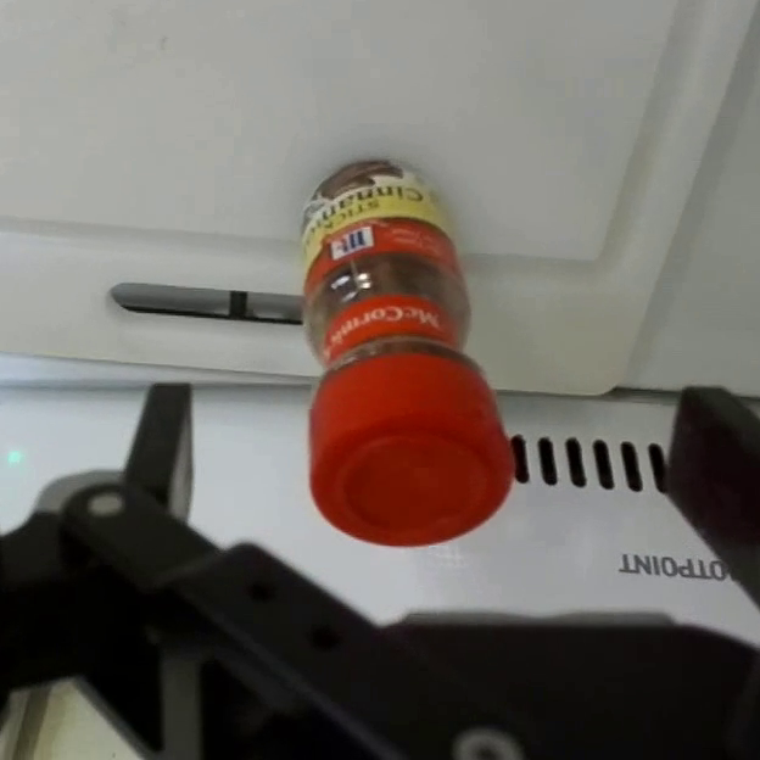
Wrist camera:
Give me the width of the red cap, please.
The true width of the red cap is 41 mm.
What's the depth of the red cap in this frame?
Looking through the camera, the red cap is about 178 mm away.
